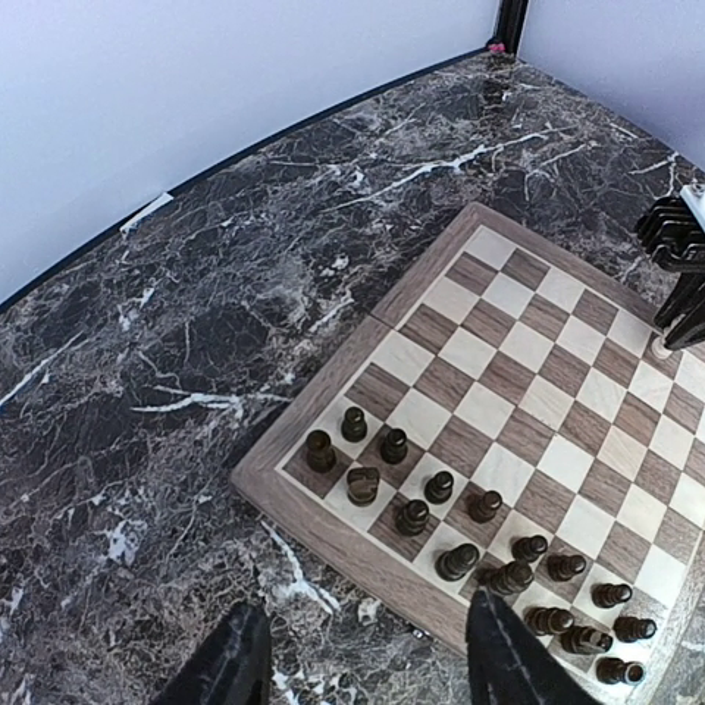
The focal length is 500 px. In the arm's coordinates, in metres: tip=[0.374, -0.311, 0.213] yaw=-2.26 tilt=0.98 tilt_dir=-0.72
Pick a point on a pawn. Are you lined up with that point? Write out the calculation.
Pawn: pixel (607, 595)
Going straight down, the gripper lands at: (352, 633)
Error right in the picture ≈ 0.139 m
Error up in the picture ≈ 0.008 m
Picture right, in the arm's axes = (cos(yaw), sin(yaw)) = (cos(-2.26), sin(-2.26)) = (-0.636, -0.772)
Picture up, in the arm's axes = (-sin(yaw), cos(yaw)) = (0.772, -0.636)
Move = error right × picture right + error up × picture up = 0.139 × (-0.636, -0.772) + 0.008 × (0.772, -0.636) = (-0.082, -0.112) m
Target = tip + move = (0.374, -0.311) + (-0.082, -0.112) = (0.292, -0.423) m
Length of the move = √((-0.082)² + (-0.112)²) = 0.139 m
Lined up (within 0.02 m)? 0.139 ≥ 0.02, so no
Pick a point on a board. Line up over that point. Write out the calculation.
Board: pixel (505, 353)
Going straight down, the gripper lands at: (352, 633)
Error right in the picture ≈ 0.100 m
Error up in the picture ≈ 0.171 m
Picture right, in the arm's axes = (cos(yaw), sin(yaw)) = (cos(-2.26), sin(-2.26)) = (-0.636, -0.772)
Picture up, in the arm's axes = (-sin(yaw), cos(yaw)) = (0.772, -0.636)
Move = error right × picture right + error up × picture up = 0.100 × (-0.636, -0.772) + 0.171 × (0.772, -0.636) = (0.068, -0.186) m
Target = tip + move = (0.374, -0.311) + (0.068, -0.186) = (0.442, -0.497) m
Length of the move = √(0.068² + (-0.186)²) = 0.198 m
Lined up to begin with (within 0.02 m)? 0.198 ≥ 0.02, so no
